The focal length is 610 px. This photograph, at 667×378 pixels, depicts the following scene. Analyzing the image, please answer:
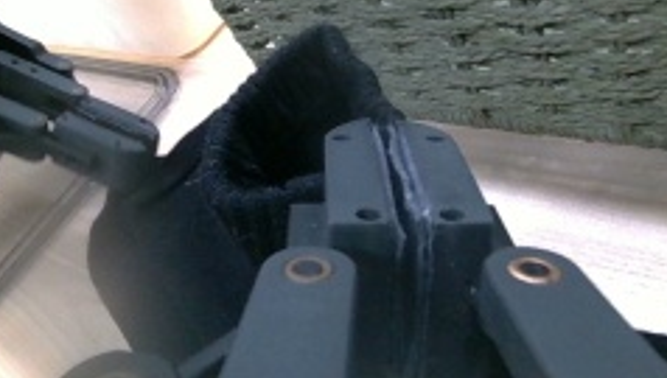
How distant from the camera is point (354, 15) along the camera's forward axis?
0.22 metres

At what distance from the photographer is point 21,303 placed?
0.974 ft

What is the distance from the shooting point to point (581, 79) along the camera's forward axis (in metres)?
0.18

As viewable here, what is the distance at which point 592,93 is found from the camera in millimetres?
186

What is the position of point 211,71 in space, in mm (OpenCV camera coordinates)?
(-72, -70, 357)

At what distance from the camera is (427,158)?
102 millimetres

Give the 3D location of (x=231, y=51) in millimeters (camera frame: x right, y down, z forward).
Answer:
(-62, -83, 361)

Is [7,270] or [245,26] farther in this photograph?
[7,270]

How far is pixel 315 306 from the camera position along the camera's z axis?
0.07 meters

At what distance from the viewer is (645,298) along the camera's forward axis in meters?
0.17

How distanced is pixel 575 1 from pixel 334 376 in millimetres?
141

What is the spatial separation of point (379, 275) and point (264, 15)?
0.19 metres

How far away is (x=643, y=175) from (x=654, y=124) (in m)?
0.02

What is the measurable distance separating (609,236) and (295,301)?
0.14m

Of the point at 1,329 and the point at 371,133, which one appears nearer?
the point at 371,133

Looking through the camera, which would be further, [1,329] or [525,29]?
[1,329]

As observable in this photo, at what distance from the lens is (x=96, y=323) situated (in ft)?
0.86

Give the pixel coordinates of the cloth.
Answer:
(278, 135)
